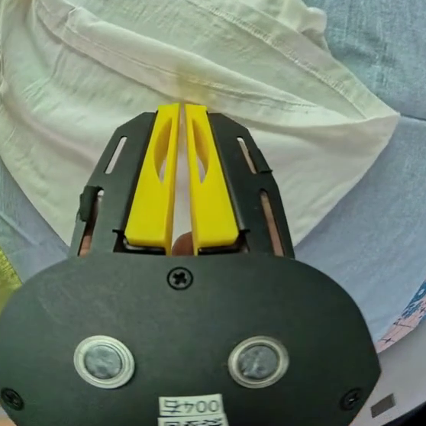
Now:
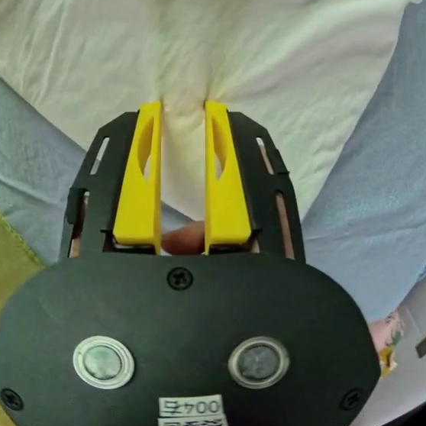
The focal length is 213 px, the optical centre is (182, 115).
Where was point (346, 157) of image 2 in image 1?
hidden
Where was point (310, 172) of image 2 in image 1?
hidden
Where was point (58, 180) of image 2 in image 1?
[38, 228]
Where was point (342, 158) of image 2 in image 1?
hidden
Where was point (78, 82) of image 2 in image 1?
[55, 164]
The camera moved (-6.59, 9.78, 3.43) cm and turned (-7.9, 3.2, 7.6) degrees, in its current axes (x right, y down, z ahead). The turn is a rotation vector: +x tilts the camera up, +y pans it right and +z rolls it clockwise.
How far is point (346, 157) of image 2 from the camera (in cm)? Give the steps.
In image 1: hidden, so can't triangulate
Estimated depth ≈ 19.5 cm
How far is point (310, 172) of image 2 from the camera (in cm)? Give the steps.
In image 1: hidden, so can't triangulate
Estimated depth ≈ 19.1 cm
